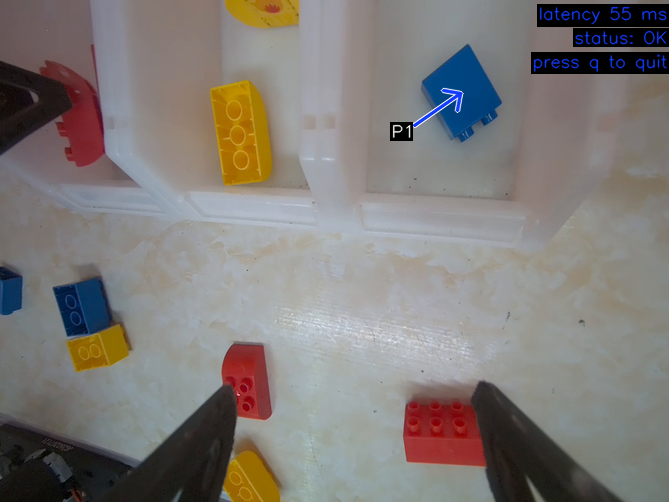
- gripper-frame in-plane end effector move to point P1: 2.6 inches right, 3.4 inches up
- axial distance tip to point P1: 5.0 inches
